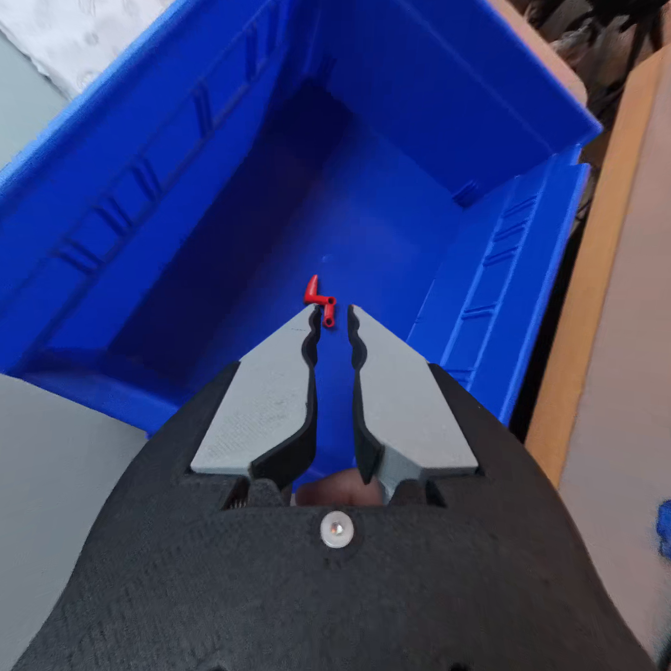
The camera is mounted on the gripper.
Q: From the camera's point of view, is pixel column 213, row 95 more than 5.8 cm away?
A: Yes.
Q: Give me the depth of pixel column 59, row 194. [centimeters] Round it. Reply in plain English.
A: The depth of pixel column 59, row 194 is 10 cm.
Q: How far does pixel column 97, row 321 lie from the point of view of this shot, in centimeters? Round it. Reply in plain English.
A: The camera is separated from pixel column 97, row 321 by 15 cm.
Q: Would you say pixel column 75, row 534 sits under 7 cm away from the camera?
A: No.
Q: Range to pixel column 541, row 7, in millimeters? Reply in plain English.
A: In camera coordinates, pixel column 541, row 7 has a depth of 1242 mm.
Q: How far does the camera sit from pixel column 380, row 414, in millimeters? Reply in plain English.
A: The distance between the lens and pixel column 380, row 414 is 77 mm.
